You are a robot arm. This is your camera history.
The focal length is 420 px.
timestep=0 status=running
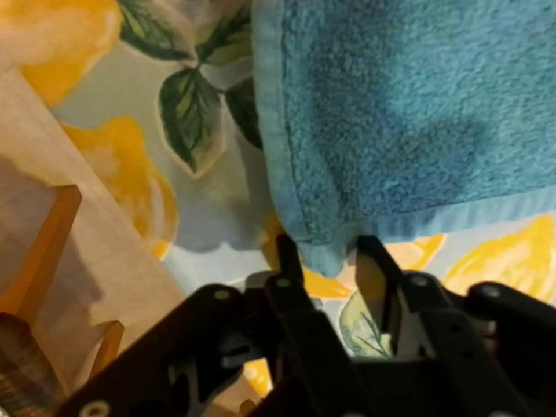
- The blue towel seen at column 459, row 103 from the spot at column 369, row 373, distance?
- About 9.9 centimeters.
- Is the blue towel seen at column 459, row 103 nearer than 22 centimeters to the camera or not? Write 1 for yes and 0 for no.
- 1
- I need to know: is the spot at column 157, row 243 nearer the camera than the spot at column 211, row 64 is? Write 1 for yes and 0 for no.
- 0
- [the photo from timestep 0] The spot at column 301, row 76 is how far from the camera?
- About 12.7 centimeters.
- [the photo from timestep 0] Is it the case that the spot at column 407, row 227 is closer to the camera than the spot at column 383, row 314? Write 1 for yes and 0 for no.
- 0
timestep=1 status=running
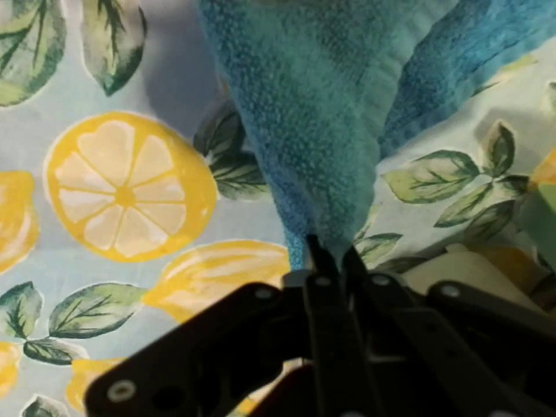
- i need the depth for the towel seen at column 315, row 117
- About 14.8 centimeters.
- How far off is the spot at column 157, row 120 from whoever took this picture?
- About 17.3 centimeters.
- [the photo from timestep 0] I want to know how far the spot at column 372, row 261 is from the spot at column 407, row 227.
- About 2.8 centimeters.
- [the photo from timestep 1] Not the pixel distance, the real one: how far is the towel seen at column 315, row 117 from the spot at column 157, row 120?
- About 6.7 centimeters.
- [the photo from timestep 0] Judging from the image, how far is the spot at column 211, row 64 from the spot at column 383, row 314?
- About 9.8 centimeters.
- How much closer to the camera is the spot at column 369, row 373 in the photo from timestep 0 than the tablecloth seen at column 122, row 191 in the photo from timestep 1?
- 9.6 centimeters.
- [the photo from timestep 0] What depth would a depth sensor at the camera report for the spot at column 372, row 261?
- About 15.2 centimeters.
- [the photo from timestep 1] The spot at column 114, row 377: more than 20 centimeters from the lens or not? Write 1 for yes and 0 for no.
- 0
